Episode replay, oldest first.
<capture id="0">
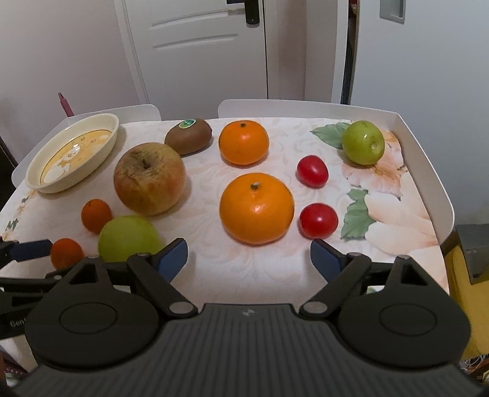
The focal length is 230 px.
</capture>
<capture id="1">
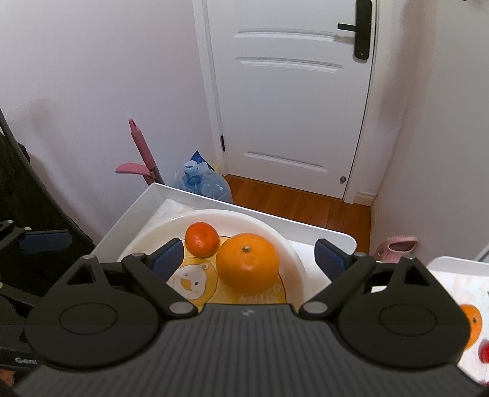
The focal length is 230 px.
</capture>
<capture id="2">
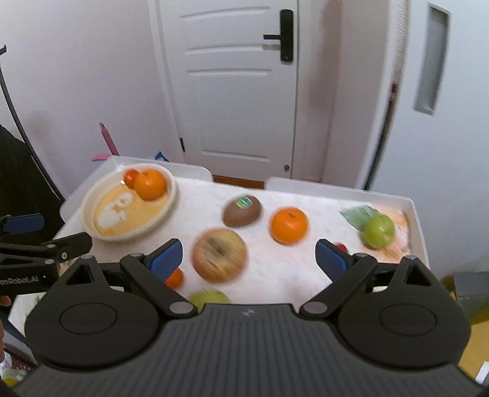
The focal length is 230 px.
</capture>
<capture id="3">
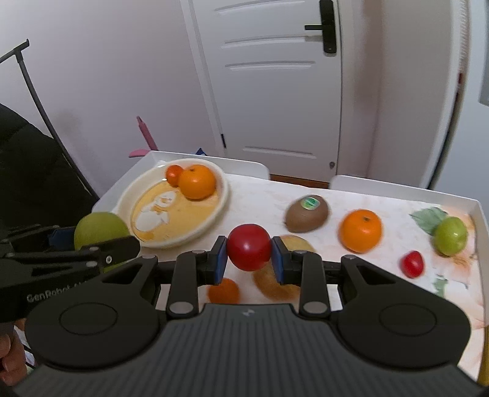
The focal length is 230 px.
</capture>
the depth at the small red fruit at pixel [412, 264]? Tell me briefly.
It's 21.0 centimeters away.
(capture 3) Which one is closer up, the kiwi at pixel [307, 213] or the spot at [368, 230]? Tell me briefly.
The spot at [368, 230] is the nearer one.
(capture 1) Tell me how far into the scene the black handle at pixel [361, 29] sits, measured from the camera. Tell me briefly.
Maybe 63.7 centimeters.
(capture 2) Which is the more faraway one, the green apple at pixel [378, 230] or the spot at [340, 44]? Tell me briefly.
The spot at [340, 44] lies farther out.
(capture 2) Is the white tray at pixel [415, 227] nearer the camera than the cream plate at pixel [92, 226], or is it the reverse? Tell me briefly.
The white tray is closer.
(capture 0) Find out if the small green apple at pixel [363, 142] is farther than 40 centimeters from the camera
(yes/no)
No.
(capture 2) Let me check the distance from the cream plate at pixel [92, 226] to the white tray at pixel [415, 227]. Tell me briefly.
Roughly 55.7 centimeters in a straight line.
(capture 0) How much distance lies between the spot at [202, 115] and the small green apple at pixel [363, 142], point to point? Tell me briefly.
About 121.3 centimeters, straight-line.
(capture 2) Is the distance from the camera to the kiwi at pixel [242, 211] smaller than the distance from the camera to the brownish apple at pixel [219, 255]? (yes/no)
No.
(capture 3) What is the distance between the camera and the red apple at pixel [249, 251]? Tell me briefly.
The red apple at pixel [249, 251] sits about 12.9 centimeters away.
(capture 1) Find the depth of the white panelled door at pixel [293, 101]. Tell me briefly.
About 99.9 centimeters from the camera.
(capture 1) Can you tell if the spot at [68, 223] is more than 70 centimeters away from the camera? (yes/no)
No.
